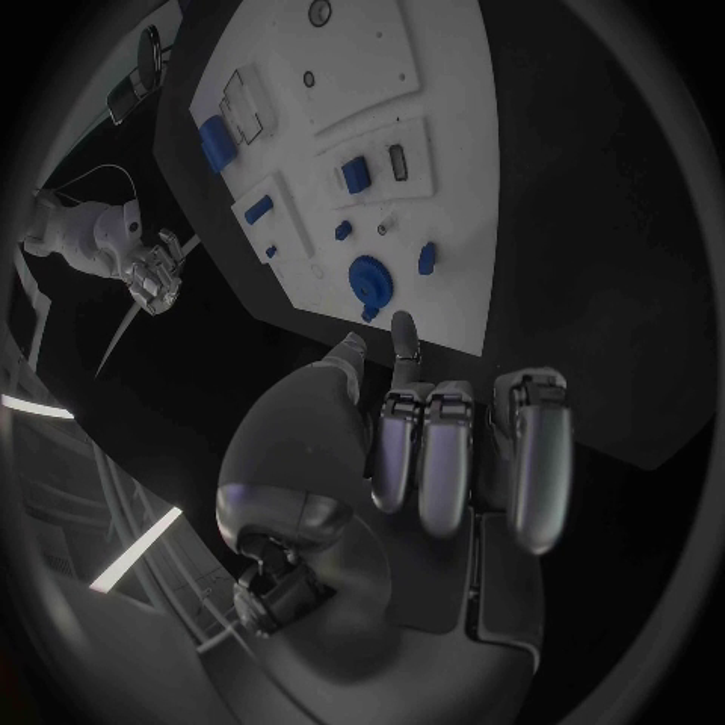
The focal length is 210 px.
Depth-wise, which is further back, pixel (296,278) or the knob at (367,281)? Probably pixel (296,278).
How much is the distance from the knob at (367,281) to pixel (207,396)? Around 1327 millimetres, point to point.
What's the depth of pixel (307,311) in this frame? Somewhere near 452 millimetres.
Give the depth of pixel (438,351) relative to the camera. Maybe 292 millimetres.
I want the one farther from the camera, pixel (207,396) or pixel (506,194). Pixel (207,396) sits farther back.
